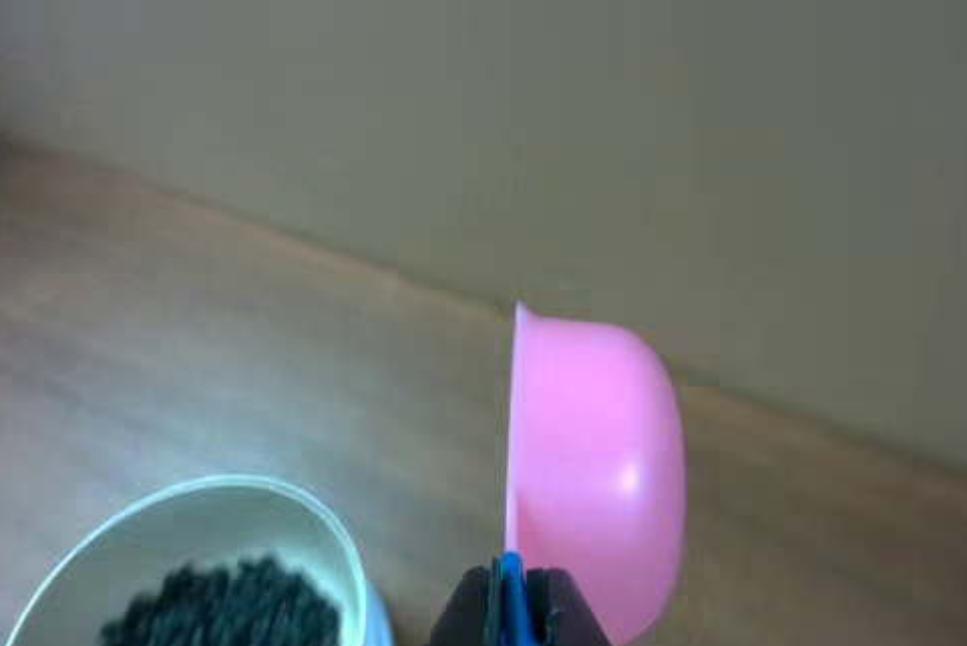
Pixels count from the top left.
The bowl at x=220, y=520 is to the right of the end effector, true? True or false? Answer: false
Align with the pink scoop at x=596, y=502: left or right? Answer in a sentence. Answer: The pink scoop at x=596, y=502 is positioned to the gripper's right.
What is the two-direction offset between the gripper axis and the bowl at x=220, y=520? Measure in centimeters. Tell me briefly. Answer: Move the gripper 17.2 cm left and 16.4 cm down.
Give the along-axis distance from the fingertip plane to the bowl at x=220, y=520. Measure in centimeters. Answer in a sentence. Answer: Projected onto the approach axis, the distance from the fingertips to the bowl at x=220, y=520 comes to 22.5 cm.
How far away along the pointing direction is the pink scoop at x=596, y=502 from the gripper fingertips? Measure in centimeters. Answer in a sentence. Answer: Counting only the direction the gripper points, the pink scoop at x=596, y=502 is ahead of the jaw tips by 2.7 cm.
